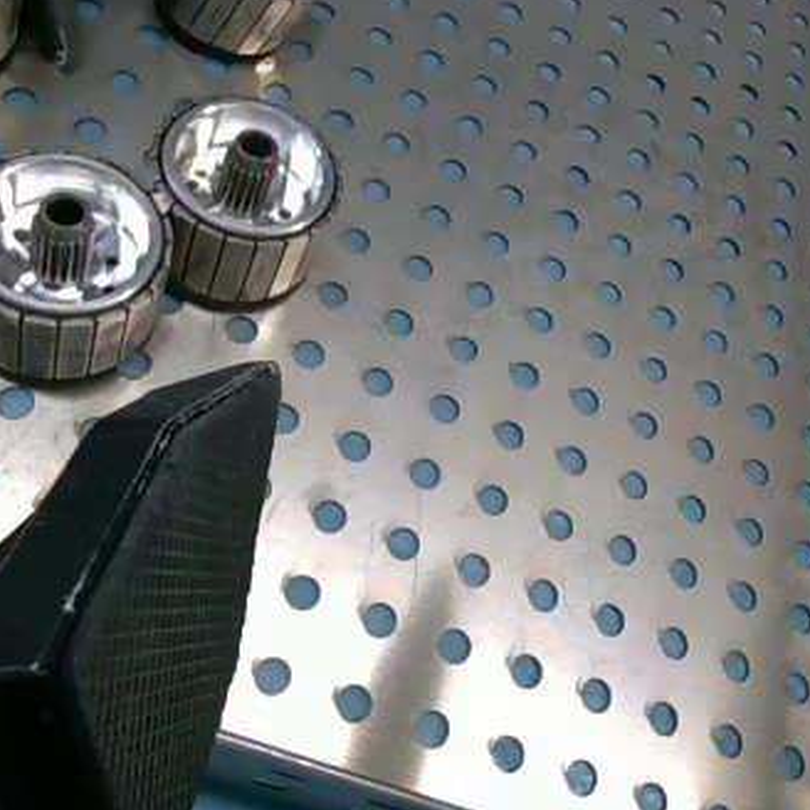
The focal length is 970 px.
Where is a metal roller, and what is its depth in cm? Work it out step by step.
Position in the image: (55, 233)
Endpoints: (58, 154), (58, 381)
Apparent span = 381 - 154 = 227 px
Real span ≈ 4.0 cm
Depth = focal length · real span / apparent span = 970 · 4.0 / 227 = 17.1 cm
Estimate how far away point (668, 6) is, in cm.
28.2
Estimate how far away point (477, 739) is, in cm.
17.1
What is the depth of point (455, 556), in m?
0.19
